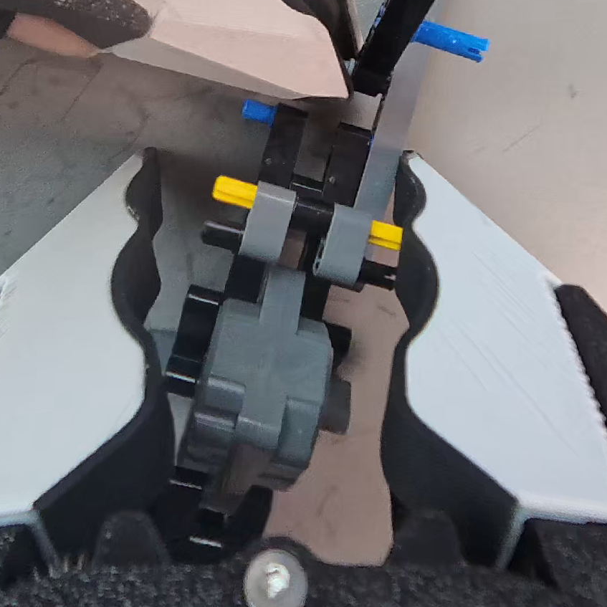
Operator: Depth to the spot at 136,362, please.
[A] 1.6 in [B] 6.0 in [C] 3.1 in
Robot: [C]
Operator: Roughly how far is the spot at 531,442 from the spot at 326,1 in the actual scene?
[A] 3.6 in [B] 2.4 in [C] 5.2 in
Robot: [A]
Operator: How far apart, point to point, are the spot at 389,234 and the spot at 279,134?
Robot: 1.5 in.
